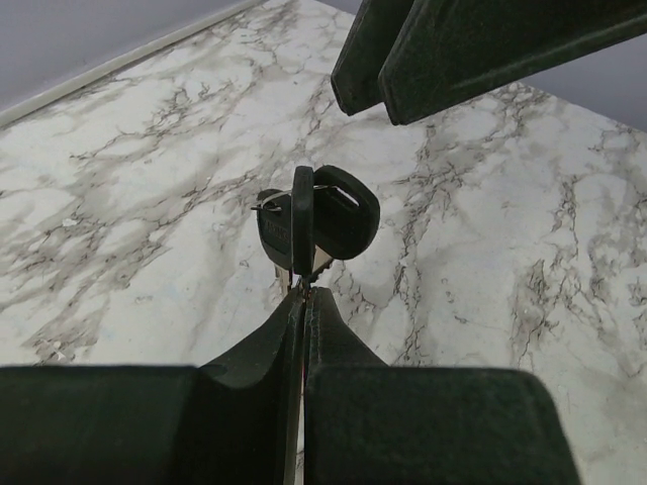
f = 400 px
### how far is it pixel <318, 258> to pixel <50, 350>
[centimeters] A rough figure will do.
24 centimeters

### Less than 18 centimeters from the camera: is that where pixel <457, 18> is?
yes

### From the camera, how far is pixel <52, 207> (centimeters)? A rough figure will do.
33 centimeters

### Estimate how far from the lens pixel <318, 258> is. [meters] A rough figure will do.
0.12 meters

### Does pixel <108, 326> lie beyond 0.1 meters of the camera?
yes

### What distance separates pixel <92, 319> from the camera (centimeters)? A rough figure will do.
28 centimeters

